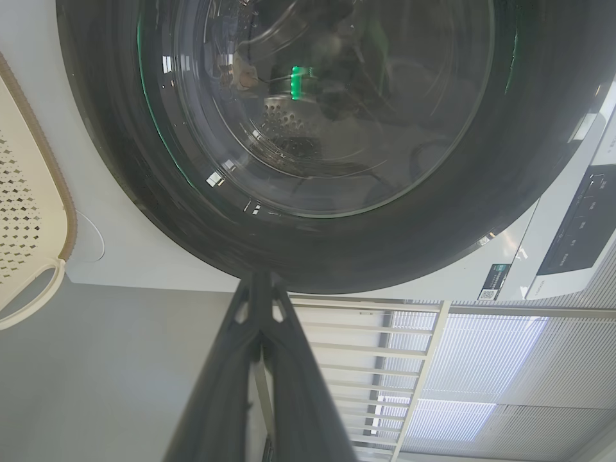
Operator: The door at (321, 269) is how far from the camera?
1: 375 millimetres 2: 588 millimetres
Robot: 1
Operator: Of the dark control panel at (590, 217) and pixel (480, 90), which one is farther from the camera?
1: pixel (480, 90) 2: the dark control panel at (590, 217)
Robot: 2
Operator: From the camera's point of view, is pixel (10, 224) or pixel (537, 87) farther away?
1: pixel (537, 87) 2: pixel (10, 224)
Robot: 2
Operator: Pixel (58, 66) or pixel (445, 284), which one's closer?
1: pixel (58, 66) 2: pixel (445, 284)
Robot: 1
